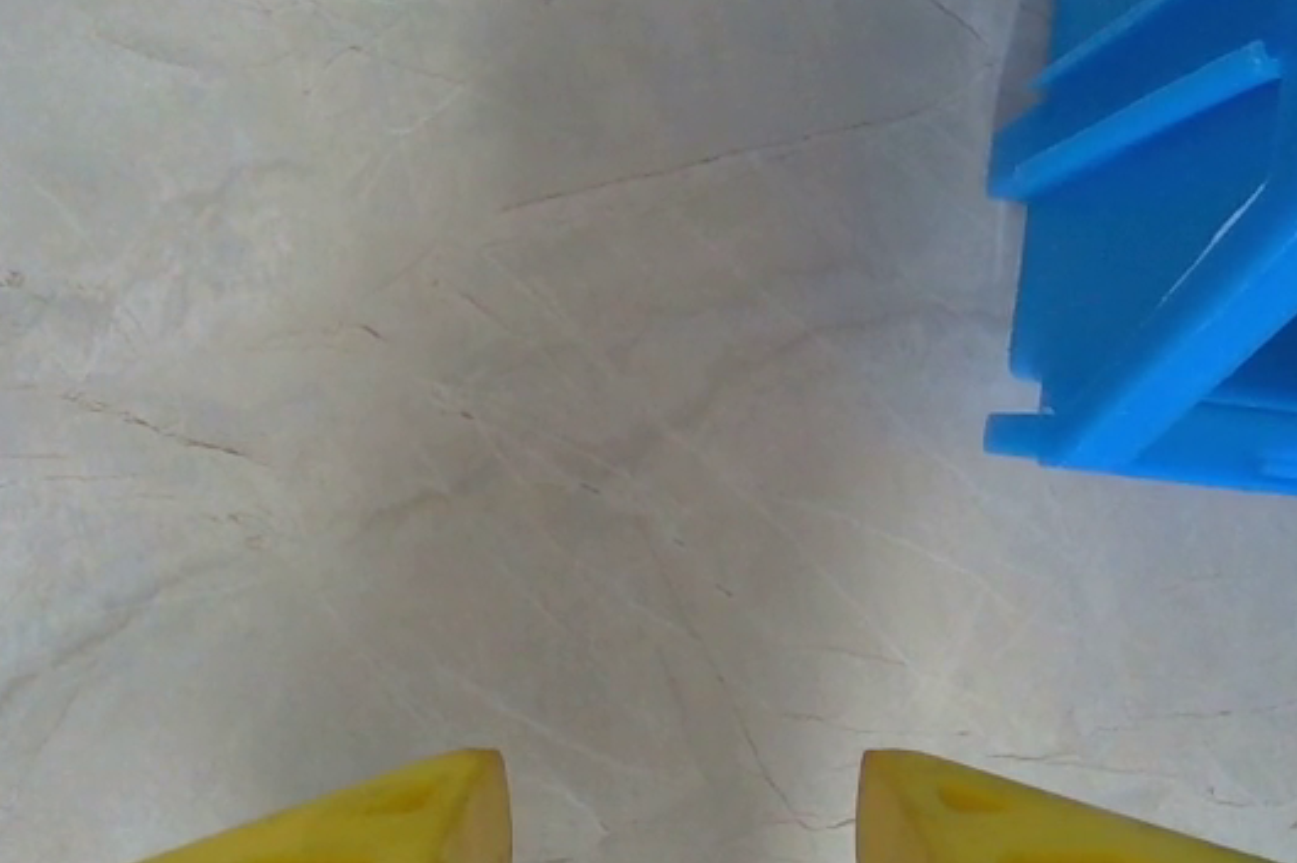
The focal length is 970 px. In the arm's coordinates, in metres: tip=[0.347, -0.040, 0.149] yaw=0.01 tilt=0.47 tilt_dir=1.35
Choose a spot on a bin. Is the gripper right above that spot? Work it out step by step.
Bin: at (1241, 167)
Going straight down, the gripper lands at: (615, 591)
Offset right in the image ~ 0.083 m
Offset up in the image ~ 0.071 m
Image right, in the arm's axes = (cos(yaw), sin(yaw)) = (cos(0.01), sin(0.01)) = (1.000, 0.010)
Image up, in the arm's axes = (-sin(yaw), cos(yaw)) = (-0.010, 1.000)
Move = offset right * image right + offset up * image up = 0.083 * (1.000, 0.010) + 0.071 * (-0.010, 1.000) = (0.082, 0.072) m
New position = tip + move = (0.347, -0.040) + (0.082, 0.072) = (0.429, 0.032) m
Length of the move = sqrt(0.082**2 + 0.072**2) = 0.109 m
Lined up (within 0.02 m)? 0.109 >= 0.02, so no
